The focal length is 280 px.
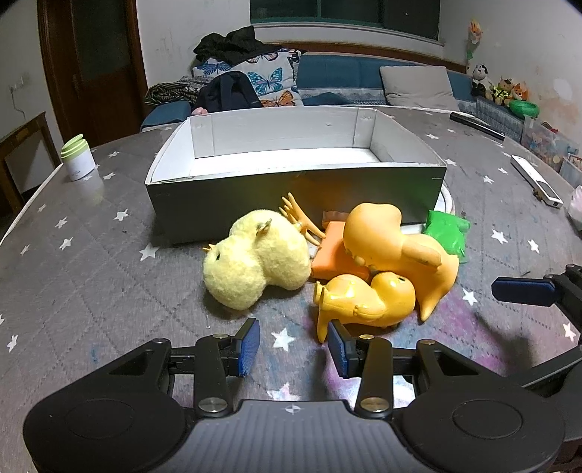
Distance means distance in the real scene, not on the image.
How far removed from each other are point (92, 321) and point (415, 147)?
0.380 meters

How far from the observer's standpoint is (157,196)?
21.6 centimetres

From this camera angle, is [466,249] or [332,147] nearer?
[466,249]

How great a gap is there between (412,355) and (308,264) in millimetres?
121

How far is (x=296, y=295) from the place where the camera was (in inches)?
8.29

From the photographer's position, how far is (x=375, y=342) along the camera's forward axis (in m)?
0.097

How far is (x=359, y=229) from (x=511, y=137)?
2260 millimetres

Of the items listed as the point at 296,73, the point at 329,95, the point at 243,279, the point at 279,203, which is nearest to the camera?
the point at 243,279

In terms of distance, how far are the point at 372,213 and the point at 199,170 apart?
0.865 feet

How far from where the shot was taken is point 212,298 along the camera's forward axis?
0.210m

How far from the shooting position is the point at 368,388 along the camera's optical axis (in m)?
0.066

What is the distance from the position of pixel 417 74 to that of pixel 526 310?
6.867 feet

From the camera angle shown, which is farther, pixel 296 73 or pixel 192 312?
pixel 296 73

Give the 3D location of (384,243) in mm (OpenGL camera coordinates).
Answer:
(62, -4, -177)

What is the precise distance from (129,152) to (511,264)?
2.102ft

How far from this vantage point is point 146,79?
5.185 ft

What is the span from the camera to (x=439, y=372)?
0.067 m

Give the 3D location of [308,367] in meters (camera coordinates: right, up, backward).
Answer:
(0.011, -0.085, -0.166)

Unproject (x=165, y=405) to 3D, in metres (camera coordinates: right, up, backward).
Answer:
(-0.031, -0.040, -0.053)

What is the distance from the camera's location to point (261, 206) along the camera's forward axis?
23.6cm

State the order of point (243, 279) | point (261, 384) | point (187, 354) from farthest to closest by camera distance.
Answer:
point (243, 279), point (261, 384), point (187, 354)

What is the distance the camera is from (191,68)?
162.1cm

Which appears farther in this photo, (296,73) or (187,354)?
(296,73)
